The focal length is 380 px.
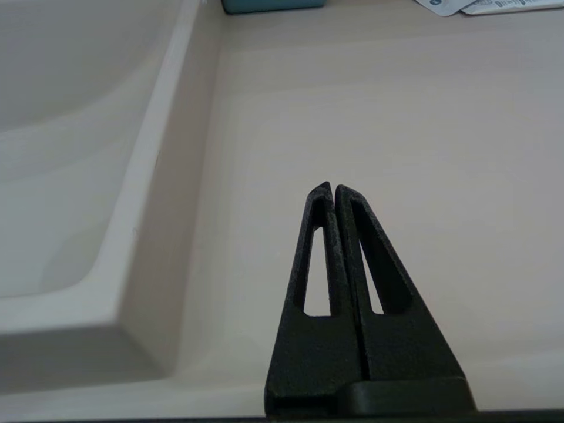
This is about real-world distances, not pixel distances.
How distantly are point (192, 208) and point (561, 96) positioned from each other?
12.05 inches

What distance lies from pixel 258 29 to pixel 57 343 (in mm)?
365

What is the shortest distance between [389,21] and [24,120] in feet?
1.33

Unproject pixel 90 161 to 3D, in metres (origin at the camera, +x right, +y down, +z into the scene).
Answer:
(-0.173, -0.045, 0.356)

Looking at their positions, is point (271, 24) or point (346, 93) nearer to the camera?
point (346, 93)

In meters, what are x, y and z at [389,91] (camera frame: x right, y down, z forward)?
(0.093, -0.104, 0.321)

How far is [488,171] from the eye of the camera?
0.25 m

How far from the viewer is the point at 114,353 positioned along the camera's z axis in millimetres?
169

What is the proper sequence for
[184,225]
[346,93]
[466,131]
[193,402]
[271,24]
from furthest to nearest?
1. [271,24]
2. [346,93]
3. [466,131]
4. [184,225]
5. [193,402]

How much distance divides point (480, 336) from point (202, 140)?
0.23 meters

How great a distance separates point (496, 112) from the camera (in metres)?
0.29

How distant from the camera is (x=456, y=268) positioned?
20.9cm

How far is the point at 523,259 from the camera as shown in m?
0.21

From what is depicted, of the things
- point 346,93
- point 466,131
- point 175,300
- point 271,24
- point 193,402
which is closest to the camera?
point 193,402

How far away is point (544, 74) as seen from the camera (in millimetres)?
313

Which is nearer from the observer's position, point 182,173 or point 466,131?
point 182,173

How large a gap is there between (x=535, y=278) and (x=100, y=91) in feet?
1.38

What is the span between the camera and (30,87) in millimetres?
407

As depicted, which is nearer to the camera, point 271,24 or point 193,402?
point 193,402

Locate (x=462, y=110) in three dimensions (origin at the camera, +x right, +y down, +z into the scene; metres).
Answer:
(0.146, -0.082, 0.295)

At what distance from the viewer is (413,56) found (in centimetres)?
35.2

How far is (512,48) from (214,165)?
0.989 ft

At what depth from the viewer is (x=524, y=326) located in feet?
0.60
